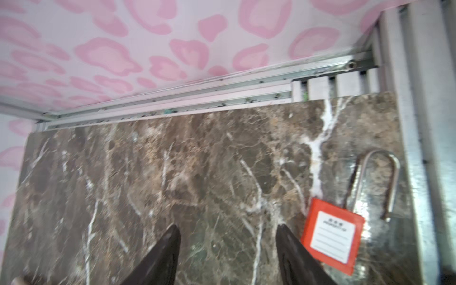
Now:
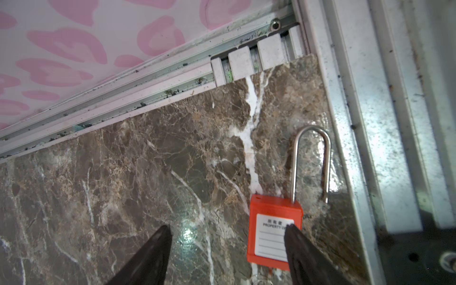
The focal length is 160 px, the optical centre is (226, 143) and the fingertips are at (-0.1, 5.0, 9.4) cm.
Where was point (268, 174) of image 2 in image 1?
[330, 183]
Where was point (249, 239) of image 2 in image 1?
[307, 233]
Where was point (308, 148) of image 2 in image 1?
[374, 169]
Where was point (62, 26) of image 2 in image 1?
[194, 38]
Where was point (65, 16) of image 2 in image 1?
[200, 32]
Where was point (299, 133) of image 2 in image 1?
[368, 154]
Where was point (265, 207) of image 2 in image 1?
[329, 207]
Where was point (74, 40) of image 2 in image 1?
[194, 49]
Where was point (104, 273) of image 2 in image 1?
[159, 231]
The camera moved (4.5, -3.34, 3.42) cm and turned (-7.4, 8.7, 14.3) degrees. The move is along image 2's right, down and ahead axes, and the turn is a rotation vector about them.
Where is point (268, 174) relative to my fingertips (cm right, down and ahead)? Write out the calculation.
Same point in image 1: (330, 183)
Lens distortion: small
Corrected for the turn = (330, 183) rotated by (7.4, -8.7, -14.3) degrees = (301, 138)
Disparity in y = 138 - 174 = -36 px
Pixels from centre = 138 - 143 = -5 px
Depth = (focal length * move down - pixels from centre * move ahead) / disparity = (160 * (-3.34) - (-5) * 3.42) / (-36) = (-534.4 - (-17.1)) / (-36) = -517.3 / (-36) = 14.4 cm
Right of the camera ≈ 3.7 cm
Down from the camera ≈ 2.6 cm
From the fingertips = (right, down, depth) - fingertips = (3.7, 2.6, 14.4) - (-0.1, 5.0, 9.4) = (3.8, -2.4, 5.0) cm
Between the fingers? no
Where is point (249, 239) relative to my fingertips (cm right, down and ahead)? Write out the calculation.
Same point in image 1: (307, 233)
Lens distortion: small
Corrected for the turn = (307, 233) rotated by (7.4, -8.7, -14.3) degrees = (290, 186)
Disparity in y = 186 - 239 = -53 px
Pixels from centre = 186 - 143 = 43 px
Depth = (focal length * move down - pixels from centre * move ahead) / disparity = (160 * (-3.34) - 43 * 3.42) / (-53) = (-534.4 - 147.06) / (-53) = -681.46 / (-53) = 12.9 cm
Right of the camera ≈ 1.8 cm
Down from the camera ≈ 7.4 cm
From the fingertips = (right, down, depth) - fingertips = (1.8, 7.4, 12.9) - (-0.1, 5.0, 9.4) = (1.9, 2.4, 3.5) cm
Between the fingers? no
